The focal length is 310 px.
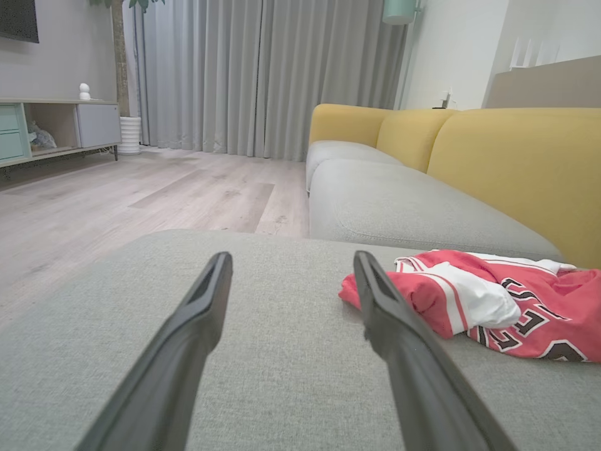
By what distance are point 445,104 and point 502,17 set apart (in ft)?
2.193

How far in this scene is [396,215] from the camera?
0.760m

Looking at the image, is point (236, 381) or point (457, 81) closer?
point (236, 381)

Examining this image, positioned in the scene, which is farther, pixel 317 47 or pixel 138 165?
pixel 317 47

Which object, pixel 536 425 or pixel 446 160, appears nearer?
pixel 536 425

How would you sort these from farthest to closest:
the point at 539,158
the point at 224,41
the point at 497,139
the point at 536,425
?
1. the point at 224,41
2. the point at 497,139
3. the point at 539,158
4. the point at 536,425

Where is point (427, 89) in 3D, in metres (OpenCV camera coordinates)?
(1.082, -1.152, 2.651)

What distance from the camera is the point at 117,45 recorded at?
2806 millimetres

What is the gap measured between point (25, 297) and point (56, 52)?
2459 mm

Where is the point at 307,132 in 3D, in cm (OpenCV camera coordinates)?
(7.9, -113.1, 378.3)

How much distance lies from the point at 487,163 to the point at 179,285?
3.990 ft

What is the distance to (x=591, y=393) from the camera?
0.798 ft

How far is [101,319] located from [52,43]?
3.081m

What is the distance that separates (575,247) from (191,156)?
10.900 ft

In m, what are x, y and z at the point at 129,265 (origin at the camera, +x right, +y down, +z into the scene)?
(-0.218, 0.052, 0.380)

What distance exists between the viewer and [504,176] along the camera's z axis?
1051mm

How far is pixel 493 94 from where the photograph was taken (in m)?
1.745

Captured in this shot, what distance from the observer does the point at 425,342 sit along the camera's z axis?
0.221ft

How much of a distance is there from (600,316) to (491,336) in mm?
108

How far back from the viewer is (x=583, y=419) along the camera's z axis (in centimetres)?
22.1

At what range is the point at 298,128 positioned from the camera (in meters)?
3.763

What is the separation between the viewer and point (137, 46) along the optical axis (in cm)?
345.1

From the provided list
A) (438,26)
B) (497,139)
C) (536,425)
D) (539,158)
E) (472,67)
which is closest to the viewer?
(536,425)
